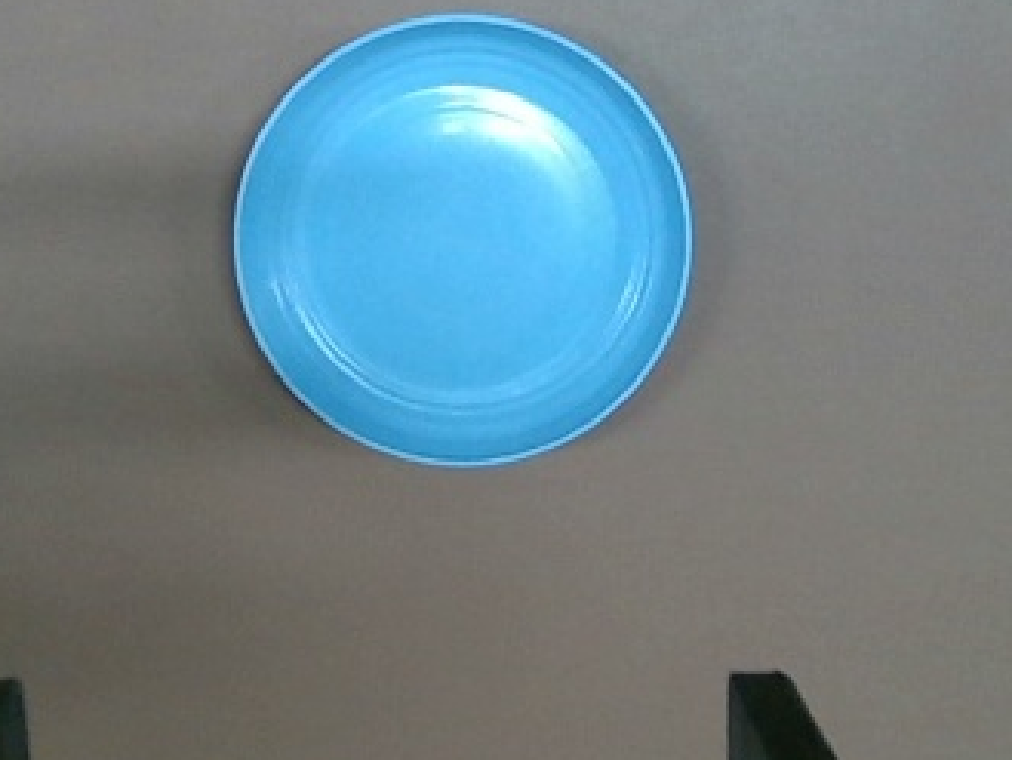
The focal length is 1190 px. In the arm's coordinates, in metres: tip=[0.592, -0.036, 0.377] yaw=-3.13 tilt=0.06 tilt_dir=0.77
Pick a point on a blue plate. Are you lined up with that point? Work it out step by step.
Blue plate: at (462, 241)
Going straight down, the gripper lands at: (459, 262)
Offset right in the picture ≈ 0.002 m
Offset up in the picture ≈ 0.009 m
Picture right, in the arm's axes = (cos(yaw), sin(yaw)) = (cos(-3.13), sin(-3.13)) = (-1.000, -0.012)
Picture up, in the arm's axes = (-sin(yaw), cos(yaw)) = (0.012, -1.000)
Move = offset right * picture right + offset up * picture up = 0.002 * (-1.000, -0.012) + 0.009 * (0.012, -1.000) = (-0.002, -0.009) m
Goal = tip + move = (0.592, -0.036) + (-0.002, -0.009) = (0.590, -0.045) m
Distance to move = sqrt((-0.002)^2 + (-0.009)^2) = 0.009 m
Lined up (within 0.02 m)? 0.009 < 0.02, so yes
